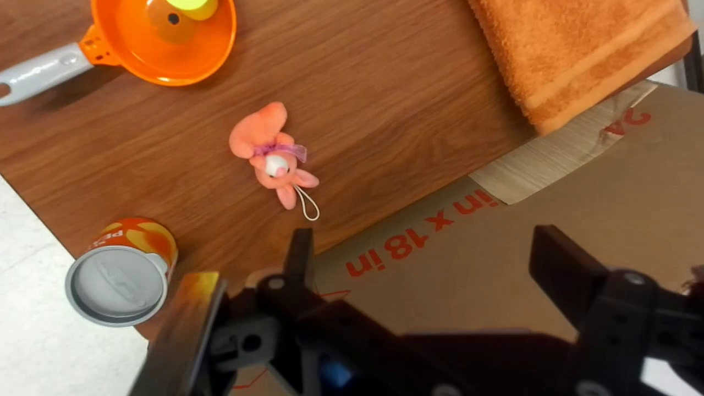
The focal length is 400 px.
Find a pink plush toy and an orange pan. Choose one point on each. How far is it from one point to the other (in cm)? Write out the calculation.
Pink plush toy: at (260, 143), depth ≈ 31.9 cm
Orange pan: at (172, 48), depth ≈ 30.1 cm
Gap across the image ≈ 9.2 cm
Depth gap = 31.9 - 30.1 = 1.8 cm
Total distance = sqrt(gap across the image^2 + depth gap^2) = sqrt(9.2^2 + 1.8^2) = 9.4 cm
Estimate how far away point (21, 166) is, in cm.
30.8
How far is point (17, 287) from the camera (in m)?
1.096
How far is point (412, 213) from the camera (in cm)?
41.2
